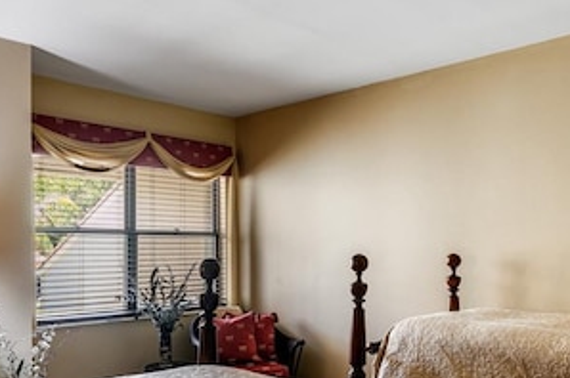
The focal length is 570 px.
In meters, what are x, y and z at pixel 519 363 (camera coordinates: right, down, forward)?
(0.95, 0.73, 2.39)

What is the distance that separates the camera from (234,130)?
5166 mm

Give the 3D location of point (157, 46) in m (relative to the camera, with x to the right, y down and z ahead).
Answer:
(-0.74, -0.81, 3.37)

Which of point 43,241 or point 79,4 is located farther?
point 43,241

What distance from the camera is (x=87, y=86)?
13.4 feet

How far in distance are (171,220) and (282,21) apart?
6.86 feet

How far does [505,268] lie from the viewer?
3592 mm

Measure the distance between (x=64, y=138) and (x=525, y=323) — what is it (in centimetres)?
300

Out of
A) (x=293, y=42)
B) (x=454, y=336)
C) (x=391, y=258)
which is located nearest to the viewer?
(x=454, y=336)

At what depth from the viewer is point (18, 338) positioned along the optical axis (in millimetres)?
3014

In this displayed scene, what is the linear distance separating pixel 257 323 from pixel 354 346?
1.21m

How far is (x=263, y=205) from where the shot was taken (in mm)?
4901

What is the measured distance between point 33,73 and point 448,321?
299 cm

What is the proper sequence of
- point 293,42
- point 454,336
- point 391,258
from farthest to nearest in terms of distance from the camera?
point 391,258
point 293,42
point 454,336

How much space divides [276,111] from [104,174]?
153cm

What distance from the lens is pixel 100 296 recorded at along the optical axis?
4056 millimetres

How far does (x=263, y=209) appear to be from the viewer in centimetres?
490

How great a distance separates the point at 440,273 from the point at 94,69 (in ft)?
8.64

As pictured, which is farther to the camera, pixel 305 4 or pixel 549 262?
pixel 549 262

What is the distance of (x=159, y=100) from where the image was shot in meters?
4.53

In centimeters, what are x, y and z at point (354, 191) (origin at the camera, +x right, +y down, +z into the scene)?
(50, 4, 430)

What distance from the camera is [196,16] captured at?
298 centimetres

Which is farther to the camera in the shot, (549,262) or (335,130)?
(335,130)
